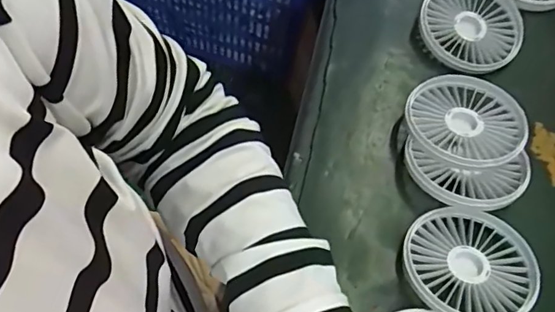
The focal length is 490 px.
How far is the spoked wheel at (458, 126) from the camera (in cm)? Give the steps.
Opposite edges: (404, 120), (527, 121)
Real span ≈ 9.4 cm
Span in the image = √((527 - 404)² + (121 - 120)²) = 123 px
Depth = focal length × real span / span in the image = 490 × 9.4 / 123 = 37.4 cm
